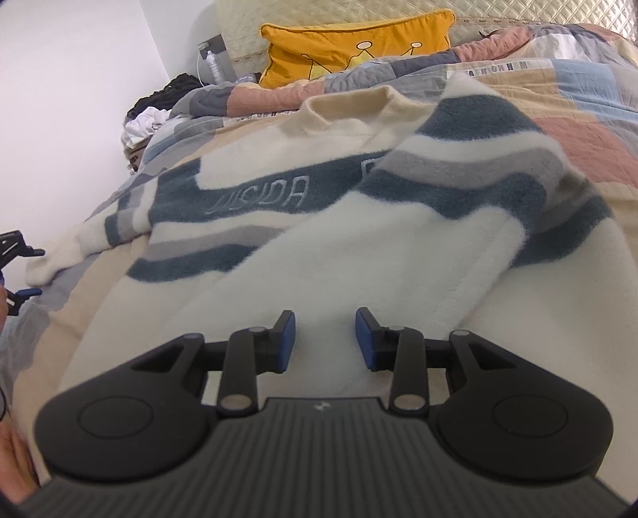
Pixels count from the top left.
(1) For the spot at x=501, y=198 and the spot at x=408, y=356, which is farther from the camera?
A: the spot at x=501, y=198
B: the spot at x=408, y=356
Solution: A
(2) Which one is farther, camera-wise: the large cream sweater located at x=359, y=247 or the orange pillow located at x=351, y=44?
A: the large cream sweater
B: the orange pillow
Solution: B
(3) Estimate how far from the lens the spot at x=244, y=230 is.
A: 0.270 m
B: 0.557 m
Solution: A
